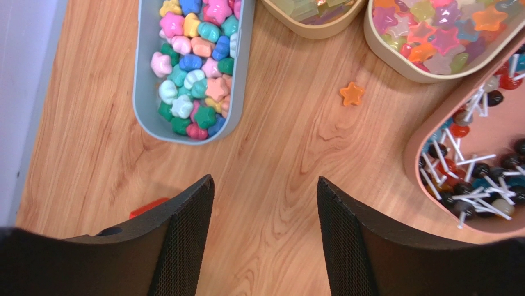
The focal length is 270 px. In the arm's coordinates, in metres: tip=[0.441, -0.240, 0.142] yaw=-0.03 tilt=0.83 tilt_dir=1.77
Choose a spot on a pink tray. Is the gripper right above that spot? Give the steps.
Pink tray: at (494, 130)
Spot straight below the gripper: (296, 160)
Error right in the picture: about 0.172 m
Error up in the picture: about 0.033 m
Picture right, in the arm's axes = (cos(yaw), sin(yaw)) = (cos(-0.03), sin(-0.03)) = (1.000, -0.030)
Picture up, in the arm's axes = (-sin(yaw), cos(yaw)) = (0.030, 1.000)
Move = error right * picture right + error up * picture up = 0.172 * (1.000, -0.030) + 0.033 * (0.030, 1.000) = (0.173, 0.028) m
New position = tip + move = (0.441, -0.240) + (0.173, 0.028) = (0.614, -0.212) m
Length of the move = sqrt(0.173^2 + 0.028^2) = 0.175 m
Lined up (within 0.02 m)? 0.175 >= 0.02, so no
